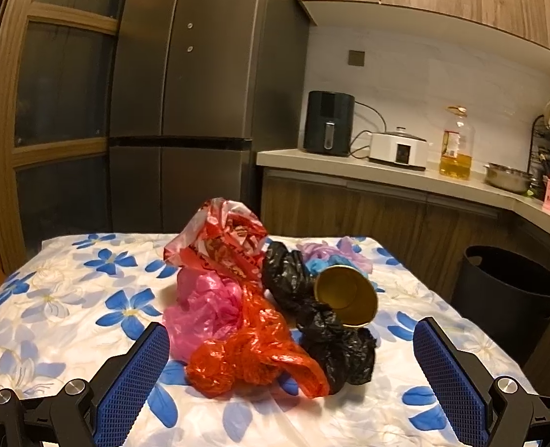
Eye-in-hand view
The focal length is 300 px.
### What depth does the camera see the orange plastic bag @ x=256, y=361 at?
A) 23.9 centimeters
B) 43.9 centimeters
A

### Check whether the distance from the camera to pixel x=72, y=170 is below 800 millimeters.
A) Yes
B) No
B

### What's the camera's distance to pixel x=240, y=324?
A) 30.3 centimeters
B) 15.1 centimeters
A

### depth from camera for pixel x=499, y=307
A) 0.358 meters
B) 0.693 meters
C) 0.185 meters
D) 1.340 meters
A

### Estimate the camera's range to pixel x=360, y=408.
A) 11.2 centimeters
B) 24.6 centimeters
B

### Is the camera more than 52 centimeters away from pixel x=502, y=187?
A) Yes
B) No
A

